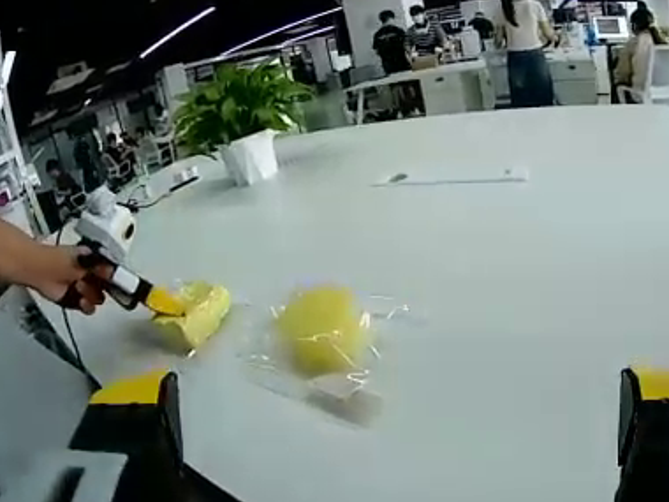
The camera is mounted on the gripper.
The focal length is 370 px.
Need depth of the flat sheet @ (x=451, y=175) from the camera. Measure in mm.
It's about 654 mm away.
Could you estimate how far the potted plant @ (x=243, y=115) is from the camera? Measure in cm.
87.3 cm, roughly.
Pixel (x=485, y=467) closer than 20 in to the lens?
Yes.
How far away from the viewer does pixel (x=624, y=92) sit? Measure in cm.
Estimated at 177.5 cm.
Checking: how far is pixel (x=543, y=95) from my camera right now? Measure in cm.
The camera is 222.0 cm from pixel (x=543, y=95).
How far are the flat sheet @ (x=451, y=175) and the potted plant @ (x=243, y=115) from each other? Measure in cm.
Close to 53.8 cm.
